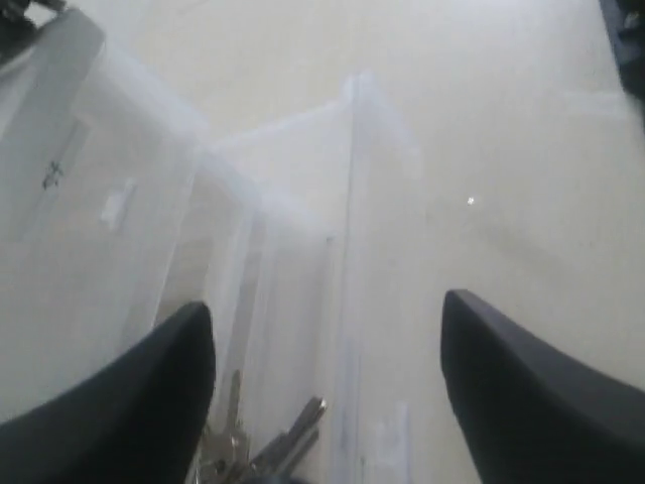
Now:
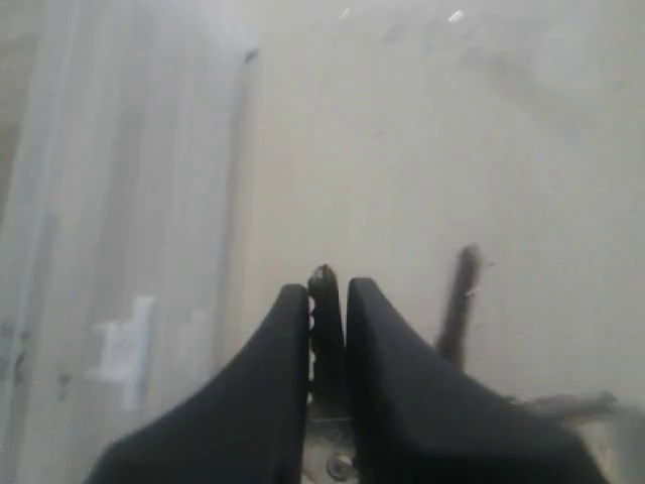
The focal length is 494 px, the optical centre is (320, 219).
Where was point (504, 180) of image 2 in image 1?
[513, 301]
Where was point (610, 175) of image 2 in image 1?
[591, 292]
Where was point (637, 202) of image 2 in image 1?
[614, 311]
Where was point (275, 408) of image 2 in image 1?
on the gripper
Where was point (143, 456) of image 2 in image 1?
on the gripper
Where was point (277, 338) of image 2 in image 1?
on the gripper
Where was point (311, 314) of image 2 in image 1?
on the gripper
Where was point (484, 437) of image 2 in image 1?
on the gripper
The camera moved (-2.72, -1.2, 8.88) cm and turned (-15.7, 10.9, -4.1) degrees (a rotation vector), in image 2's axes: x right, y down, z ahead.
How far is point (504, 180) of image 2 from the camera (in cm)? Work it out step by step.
In image 1: (513, 301)
Lens distortion: small
Without the rotation = (513, 301) rotated by (15.7, -10.9, 4.1) degrees = (408, 173)
Shift in x = 408 - 504 = -96 px
Pixels from centre = 408 - 320 = 88 px
Depth = (focal length * move right - pixels from centre * move ahead) / shift = (494 * (-2.72) - 88 * 8.88) / (-96) = (-1343.68 - 781.44) / (-96) = -2125.12 / (-96) = 22.1 cm
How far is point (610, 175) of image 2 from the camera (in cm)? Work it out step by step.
In image 1: (591, 292)
Lens distortion: small
Without the rotation = (591, 292) rotated by (15.7, -10.9, 4.1) degrees = (477, 170)
Shift in x = 477 - 610 = -133 px
Pixels from centre = 477 - 320 = 157 px
Depth = (focal length * move right - pixels from centre * move ahead) / shift = (494 * (-2.72) - 157 * 8.88) / (-133) = (-1343.68 - 1394.16) / (-133) = -2737.84 / (-133) = 20.6 cm
